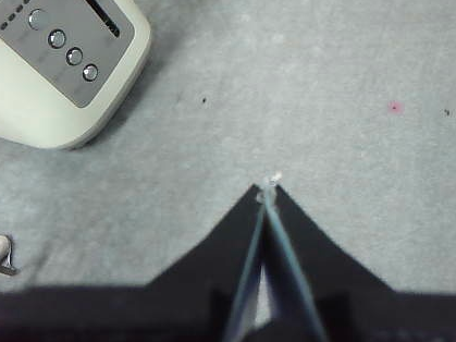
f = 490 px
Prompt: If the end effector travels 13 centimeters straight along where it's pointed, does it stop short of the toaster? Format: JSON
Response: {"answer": true}

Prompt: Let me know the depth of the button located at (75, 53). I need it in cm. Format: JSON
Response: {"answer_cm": 36.3}

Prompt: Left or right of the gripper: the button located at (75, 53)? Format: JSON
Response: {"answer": "left"}

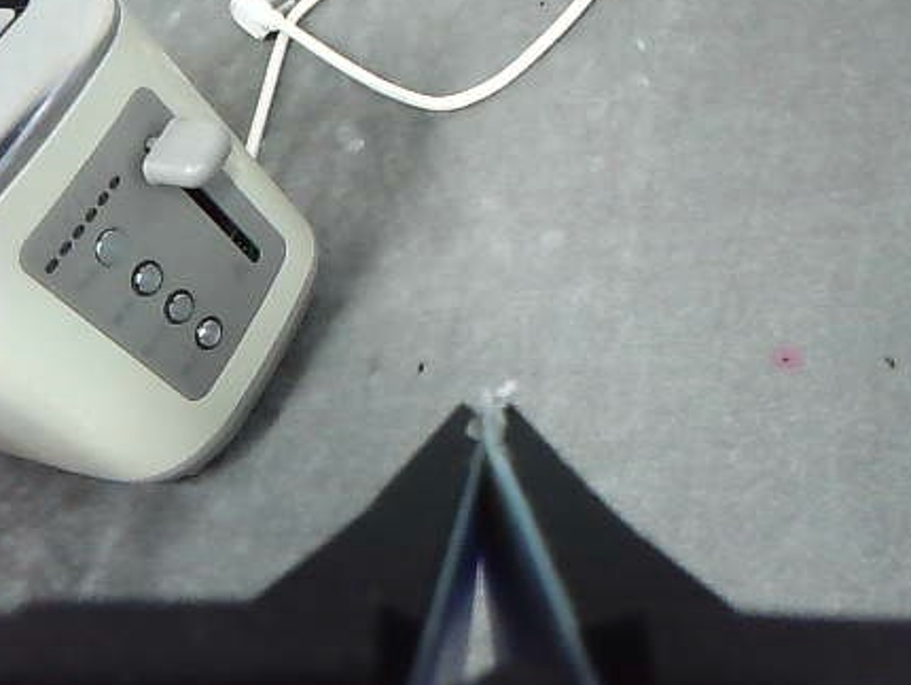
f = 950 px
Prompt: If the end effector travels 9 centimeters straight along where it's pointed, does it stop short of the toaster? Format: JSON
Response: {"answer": true}

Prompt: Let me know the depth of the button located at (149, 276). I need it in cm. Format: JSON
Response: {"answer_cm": 36.9}

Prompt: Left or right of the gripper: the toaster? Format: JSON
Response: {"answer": "left"}

